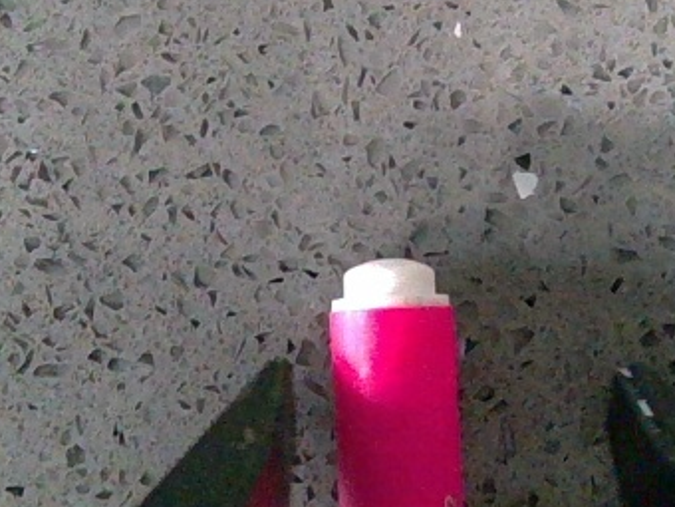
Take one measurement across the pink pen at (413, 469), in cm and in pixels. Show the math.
Actual size ~ 1.5 cm
Edges: (339, 473), (462, 467)
Size in pixels = sqrt((462 - 339)**2 + (473 - 467)**2) = 123 px
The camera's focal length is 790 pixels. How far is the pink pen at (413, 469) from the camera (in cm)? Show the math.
Depth = focal length * actual size / size in pixels = 790 * 1.5 / 123 = 9.6 cm
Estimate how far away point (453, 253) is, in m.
0.107
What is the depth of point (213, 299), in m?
0.109
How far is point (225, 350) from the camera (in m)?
0.107
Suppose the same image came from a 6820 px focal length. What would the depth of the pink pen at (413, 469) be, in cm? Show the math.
Depth = focal length * actual size / size in pixels = 6820 * 1.5 / 123 = 83.2 cm
